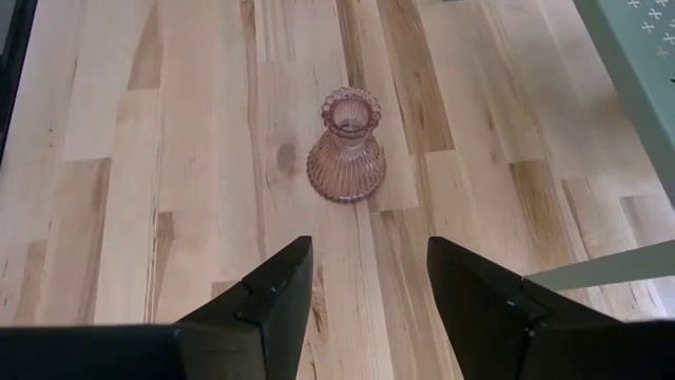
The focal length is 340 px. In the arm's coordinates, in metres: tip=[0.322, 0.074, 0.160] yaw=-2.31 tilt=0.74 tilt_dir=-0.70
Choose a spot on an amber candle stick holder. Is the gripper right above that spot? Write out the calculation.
Amber candle stick holder: at (345, 159)
Spot straight below the gripper: (364, 298)
Error right in the picture ≈ -0.014 m
Error up in the picture ≈ 0.098 m
Picture right, in the arm's axes = (cos(yaw), sin(yaw)) = (cos(-2.31), sin(-2.31)) = (-0.674, -0.739)
Picture up, in the arm's axes = (-sin(yaw), cos(yaw)) = (0.739, -0.674)
Move = error right × picture right + error up × picture up = -0.014 × (-0.674, -0.739) + 0.098 × (0.739, -0.674) = (0.082, -0.056) m
Target = tip + move = (0.322, 0.074) + (0.082, -0.056) = (0.404, 0.018) m
Distance to move = √(0.082² + (-0.056)²) = 0.099 m
Lined up (within 0.02 m)? 0.099 ≥ 0.02, so no
